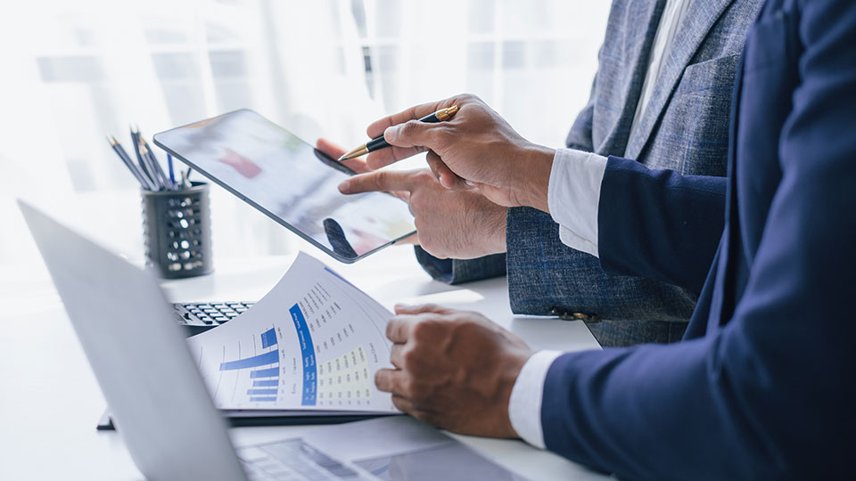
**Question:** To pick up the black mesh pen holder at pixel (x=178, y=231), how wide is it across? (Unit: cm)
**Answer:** About 7.4 centimetres, judging by the image.

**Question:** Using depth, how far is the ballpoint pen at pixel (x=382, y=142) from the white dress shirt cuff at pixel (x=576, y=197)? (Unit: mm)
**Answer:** My estimate is 227 millimetres.

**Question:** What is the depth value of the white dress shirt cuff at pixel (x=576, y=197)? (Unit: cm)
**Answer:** Around 99.7 centimetres.

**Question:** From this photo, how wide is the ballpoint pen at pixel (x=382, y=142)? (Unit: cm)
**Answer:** 1.2 centimetres

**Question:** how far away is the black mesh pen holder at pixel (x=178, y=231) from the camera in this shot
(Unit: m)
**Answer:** Roughly 1.173 metres from the viewpoint.

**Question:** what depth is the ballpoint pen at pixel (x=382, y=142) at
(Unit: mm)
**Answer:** The depth is 1116 millimetres.

